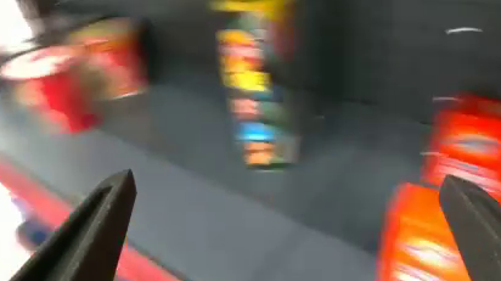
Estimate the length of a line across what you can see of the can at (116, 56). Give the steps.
True span ≈ 8.0 cm
Edges: (87, 63), (140, 52)
Span in pixels = √((140 - 87)² + (63 - 52)²) = 54 px
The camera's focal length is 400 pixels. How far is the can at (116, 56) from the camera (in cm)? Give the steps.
Distance = focal length · true span / span in pixels = 400 · 8.0 / 54 = 59.3 cm
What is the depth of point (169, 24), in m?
0.588
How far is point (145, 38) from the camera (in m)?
0.645
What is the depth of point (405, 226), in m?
0.293
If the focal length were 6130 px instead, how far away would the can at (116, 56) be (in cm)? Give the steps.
Distance = focal length · true span / span in pixels = 6130 · 8.0 / 54 = 908.1 cm
